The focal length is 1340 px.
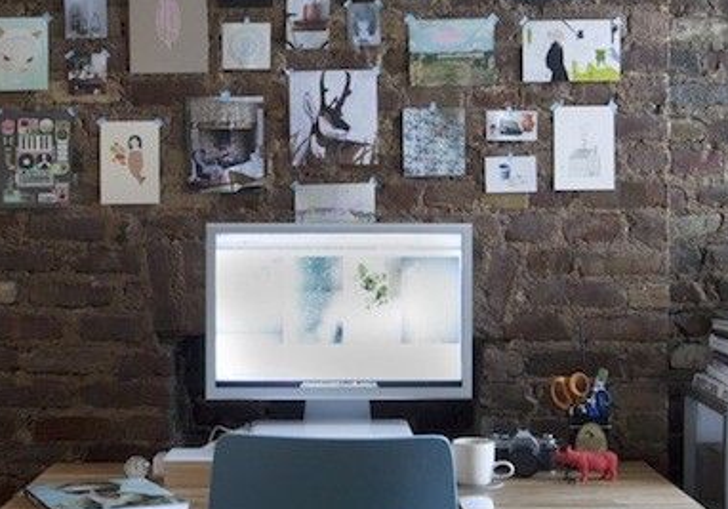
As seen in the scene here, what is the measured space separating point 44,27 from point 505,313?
121 cm

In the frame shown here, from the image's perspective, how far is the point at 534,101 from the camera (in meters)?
2.99

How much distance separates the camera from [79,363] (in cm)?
297

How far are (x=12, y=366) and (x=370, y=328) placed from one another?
32.1 inches

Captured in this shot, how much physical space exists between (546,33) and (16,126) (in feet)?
3.93

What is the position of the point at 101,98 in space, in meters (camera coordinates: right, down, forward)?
(-0.59, -0.35, 2.95)

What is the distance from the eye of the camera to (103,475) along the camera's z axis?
277 centimetres

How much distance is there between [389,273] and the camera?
2839 millimetres

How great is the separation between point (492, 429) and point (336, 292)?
0.50m

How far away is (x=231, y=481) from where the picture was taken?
2.10 metres

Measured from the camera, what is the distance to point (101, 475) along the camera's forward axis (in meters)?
2.76

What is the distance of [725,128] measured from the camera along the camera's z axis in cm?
319

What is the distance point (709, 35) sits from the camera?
10.4 ft

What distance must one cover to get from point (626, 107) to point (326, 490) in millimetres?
1312

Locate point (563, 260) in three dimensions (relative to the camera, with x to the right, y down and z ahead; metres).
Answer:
(0.44, 0.01, 3.00)

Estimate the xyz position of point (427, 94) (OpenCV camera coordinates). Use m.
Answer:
(0.14, -0.36, 2.97)

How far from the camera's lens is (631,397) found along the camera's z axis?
302 cm

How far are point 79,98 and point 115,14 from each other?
0.20 m
